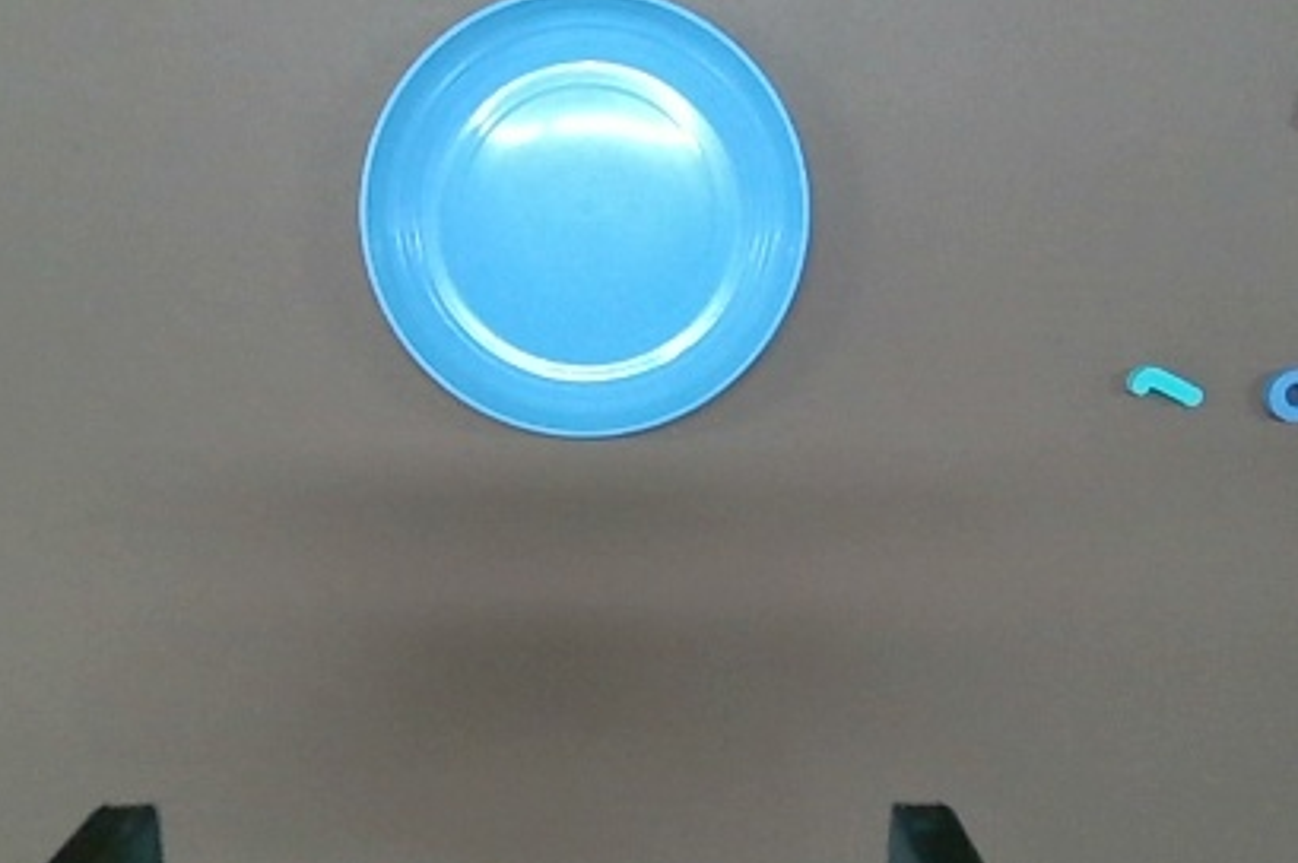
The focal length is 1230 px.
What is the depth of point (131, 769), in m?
0.598
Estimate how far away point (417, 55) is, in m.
0.556
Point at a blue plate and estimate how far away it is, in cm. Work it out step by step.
Location: (585, 179)
Endpoints: (363, 212), (807, 212)
Size in pixels = 807 - 363 = 444 px
True size ≈ 19.6 cm
Distance = focal length × true size / size in pixels = 1230 × 19.6 / 444 = 54.3 cm
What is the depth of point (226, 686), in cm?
59.2
